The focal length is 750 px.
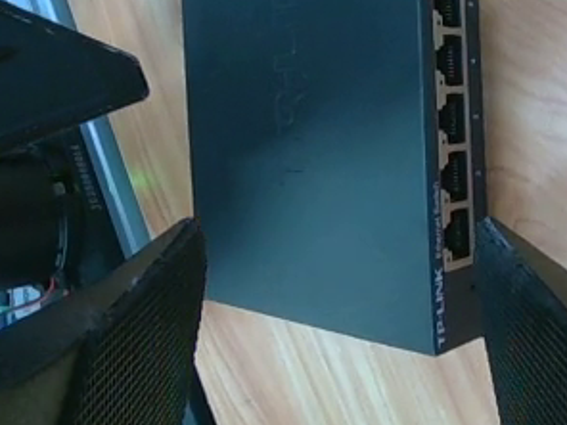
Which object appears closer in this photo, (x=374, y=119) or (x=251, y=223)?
(x=374, y=119)

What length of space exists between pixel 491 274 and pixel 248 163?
0.356 ft

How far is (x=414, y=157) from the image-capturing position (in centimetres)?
17.7

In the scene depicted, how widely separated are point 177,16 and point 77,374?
0.23 metres

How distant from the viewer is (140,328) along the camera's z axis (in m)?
0.11

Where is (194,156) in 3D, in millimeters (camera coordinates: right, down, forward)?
(-29, -19, 246)

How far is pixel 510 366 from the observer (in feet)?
0.39

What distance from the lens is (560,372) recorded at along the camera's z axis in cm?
9.1

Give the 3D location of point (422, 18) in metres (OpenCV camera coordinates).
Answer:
(0.033, -0.046, 0.170)

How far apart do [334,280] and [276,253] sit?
2.4 cm

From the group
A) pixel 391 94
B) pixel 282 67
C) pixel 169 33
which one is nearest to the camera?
pixel 391 94

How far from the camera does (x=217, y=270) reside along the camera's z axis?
24.5 centimetres

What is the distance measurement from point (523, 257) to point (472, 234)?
74 mm

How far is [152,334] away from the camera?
0.11 meters

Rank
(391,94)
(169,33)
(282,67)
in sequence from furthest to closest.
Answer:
(169,33) → (282,67) → (391,94)

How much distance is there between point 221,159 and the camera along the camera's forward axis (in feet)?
0.77

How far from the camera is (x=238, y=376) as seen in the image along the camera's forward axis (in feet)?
0.95

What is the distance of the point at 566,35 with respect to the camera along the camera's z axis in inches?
6.62

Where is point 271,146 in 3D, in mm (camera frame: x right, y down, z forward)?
(-3, -19, 217)

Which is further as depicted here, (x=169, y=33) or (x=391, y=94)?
(x=169, y=33)

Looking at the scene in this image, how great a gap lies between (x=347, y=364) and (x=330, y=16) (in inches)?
4.43

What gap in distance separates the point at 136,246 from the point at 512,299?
23.8 cm

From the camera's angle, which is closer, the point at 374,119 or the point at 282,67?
the point at 374,119
